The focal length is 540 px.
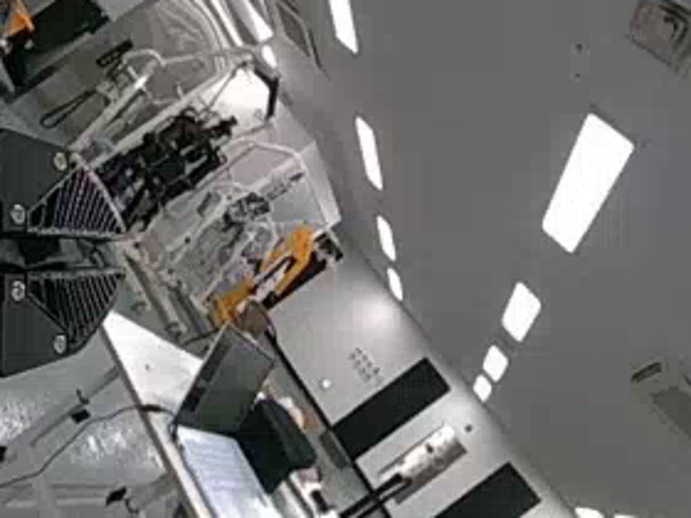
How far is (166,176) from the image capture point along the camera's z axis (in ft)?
10.550

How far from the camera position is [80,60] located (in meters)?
4.762

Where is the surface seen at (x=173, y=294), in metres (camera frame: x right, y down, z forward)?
(-1.712, 0.356, 5.198)

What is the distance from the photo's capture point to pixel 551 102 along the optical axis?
296.4 cm

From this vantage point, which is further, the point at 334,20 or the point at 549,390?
the point at 549,390

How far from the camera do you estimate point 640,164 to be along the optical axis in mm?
2694

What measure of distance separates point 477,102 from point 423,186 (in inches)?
71.38

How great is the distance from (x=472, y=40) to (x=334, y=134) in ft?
12.275

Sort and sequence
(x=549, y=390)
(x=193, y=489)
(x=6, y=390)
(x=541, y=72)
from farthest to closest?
1. (x=549, y=390)
2. (x=541, y=72)
3. (x=6, y=390)
4. (x=193, y=489)

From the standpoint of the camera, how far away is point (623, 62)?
2.383m

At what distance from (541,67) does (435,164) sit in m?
1.961

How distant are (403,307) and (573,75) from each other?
6436 millimetres

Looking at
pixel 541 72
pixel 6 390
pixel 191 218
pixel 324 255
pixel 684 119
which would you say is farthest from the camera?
pixel 324 255

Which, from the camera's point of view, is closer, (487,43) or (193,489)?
(193,489)

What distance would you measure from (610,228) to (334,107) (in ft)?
12.106

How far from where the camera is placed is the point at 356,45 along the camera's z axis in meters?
4.592

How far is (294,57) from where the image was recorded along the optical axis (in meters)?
6.239

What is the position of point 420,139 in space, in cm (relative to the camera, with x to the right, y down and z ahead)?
(64.0, -104.5, 473.2)

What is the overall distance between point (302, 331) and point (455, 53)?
602.8 centimetres

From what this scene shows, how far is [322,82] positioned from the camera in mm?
5992

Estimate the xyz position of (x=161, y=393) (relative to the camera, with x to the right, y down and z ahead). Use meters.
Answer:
(-0.395, 0.288, 1.117)

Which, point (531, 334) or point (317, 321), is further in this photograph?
point (317, 321)

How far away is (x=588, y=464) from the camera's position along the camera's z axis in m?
6.492
